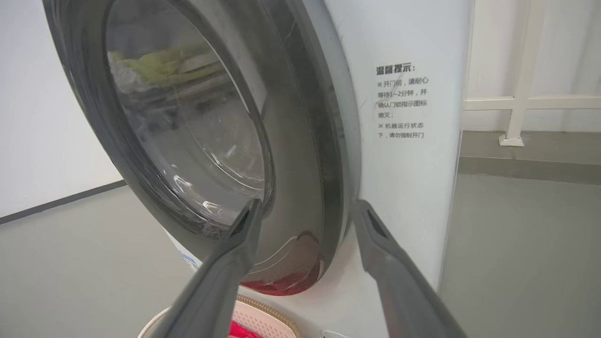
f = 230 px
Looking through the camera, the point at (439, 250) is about 16.4 cm away.
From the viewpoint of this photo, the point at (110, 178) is 128.1 cm away.
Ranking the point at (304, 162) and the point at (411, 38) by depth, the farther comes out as the point at (304, 162).
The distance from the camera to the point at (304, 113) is 13.2 cm.
